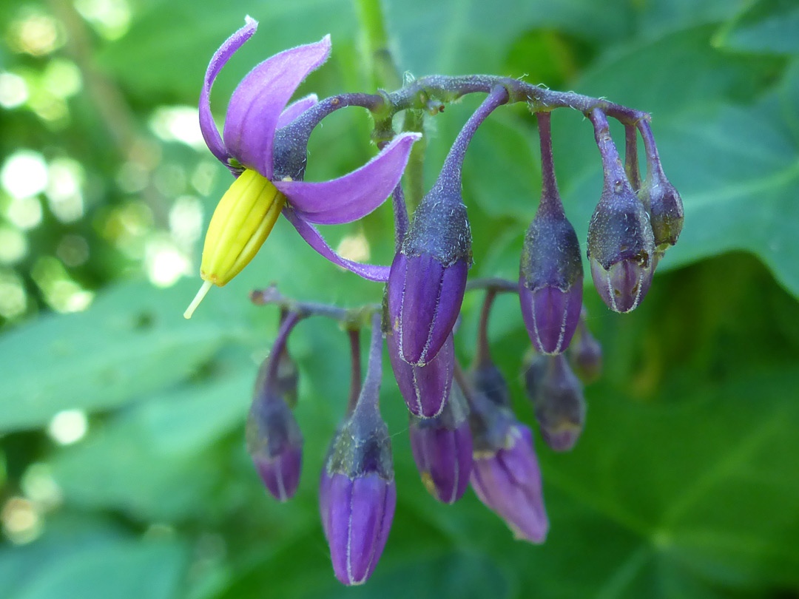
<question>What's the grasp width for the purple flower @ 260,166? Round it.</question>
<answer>Around 0.01 m</answer>
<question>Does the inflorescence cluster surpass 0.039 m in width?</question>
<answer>No</answer>
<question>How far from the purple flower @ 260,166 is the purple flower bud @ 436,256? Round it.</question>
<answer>Around 0.01 m</answer>
